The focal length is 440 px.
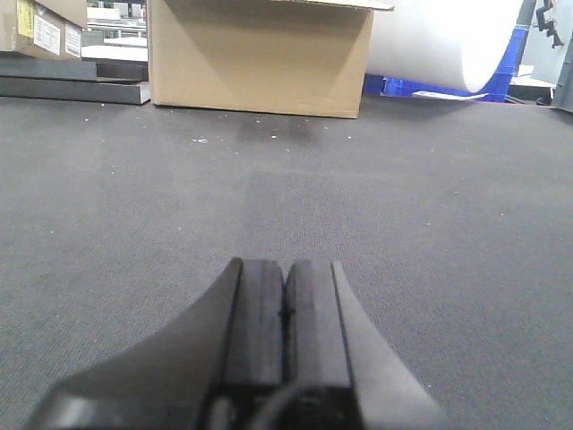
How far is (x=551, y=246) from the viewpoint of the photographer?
0.464 meters

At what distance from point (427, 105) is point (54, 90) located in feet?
2.941

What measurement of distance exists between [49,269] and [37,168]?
24.7 cm

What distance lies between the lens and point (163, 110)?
2.937 feet

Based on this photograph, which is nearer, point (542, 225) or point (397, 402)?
point (397, 402)

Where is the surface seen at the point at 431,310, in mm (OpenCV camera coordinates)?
(120, 89, 346)

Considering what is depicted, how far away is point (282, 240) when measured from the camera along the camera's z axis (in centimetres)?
43.3

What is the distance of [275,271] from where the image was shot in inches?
4.28

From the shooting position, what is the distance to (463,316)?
342 millimetres

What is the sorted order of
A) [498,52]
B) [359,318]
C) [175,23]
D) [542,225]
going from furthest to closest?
[498,52]
[175,23]
[542,225]
[359,318]

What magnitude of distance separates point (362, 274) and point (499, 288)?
11.6 centimetres

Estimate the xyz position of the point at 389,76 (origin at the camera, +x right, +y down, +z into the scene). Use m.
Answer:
(0.309, -0.324, 1.211)

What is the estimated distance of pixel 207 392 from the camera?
0.060 metres

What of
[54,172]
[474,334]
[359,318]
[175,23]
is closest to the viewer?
[359,318]

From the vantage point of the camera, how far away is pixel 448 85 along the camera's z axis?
1.127m

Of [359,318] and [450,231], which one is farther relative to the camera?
[450,231]

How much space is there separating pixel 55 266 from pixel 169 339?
1.063 feet

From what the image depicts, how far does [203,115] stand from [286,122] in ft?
0.542

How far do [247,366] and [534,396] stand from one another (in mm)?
271

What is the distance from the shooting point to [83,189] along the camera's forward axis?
19.98 inches

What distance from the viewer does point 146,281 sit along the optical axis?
350 mm

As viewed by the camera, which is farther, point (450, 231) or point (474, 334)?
point (450, 231)

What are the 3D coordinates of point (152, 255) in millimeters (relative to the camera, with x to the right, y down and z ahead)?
(-107, 53, 386)
